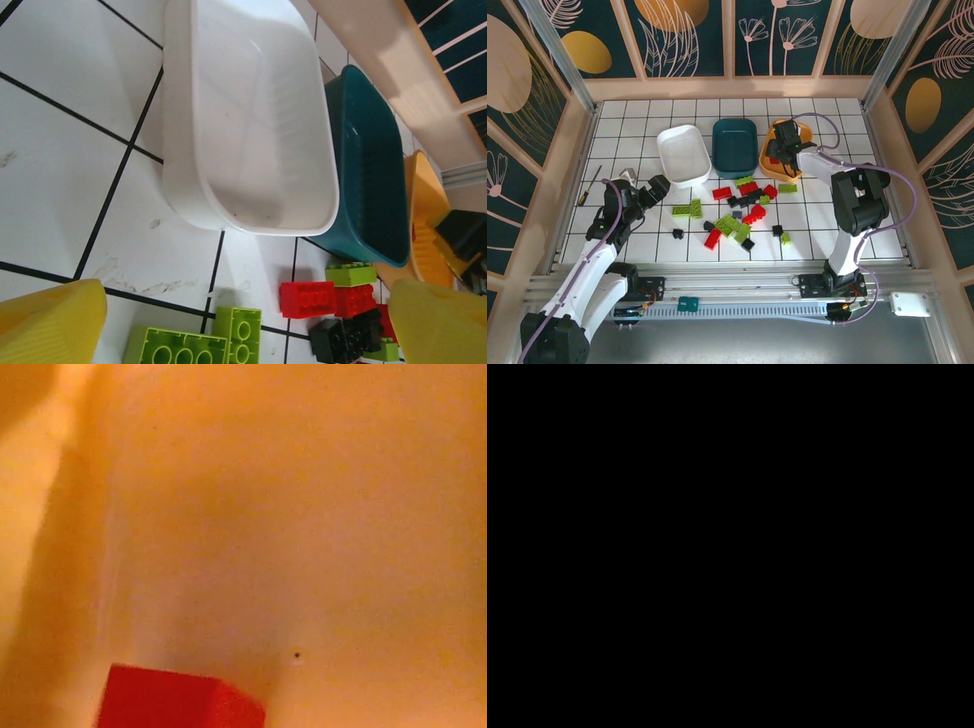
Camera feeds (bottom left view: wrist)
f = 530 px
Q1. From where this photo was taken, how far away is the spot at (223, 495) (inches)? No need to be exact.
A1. ~7 in

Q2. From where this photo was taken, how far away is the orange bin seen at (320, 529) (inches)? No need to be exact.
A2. ~7 in

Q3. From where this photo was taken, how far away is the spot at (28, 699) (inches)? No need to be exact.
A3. ~5 in

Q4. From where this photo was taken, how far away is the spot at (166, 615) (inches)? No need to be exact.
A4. ~6 in

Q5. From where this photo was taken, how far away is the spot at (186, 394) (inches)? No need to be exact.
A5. ~7 in

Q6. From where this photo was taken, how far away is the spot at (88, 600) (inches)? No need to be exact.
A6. ~6 in

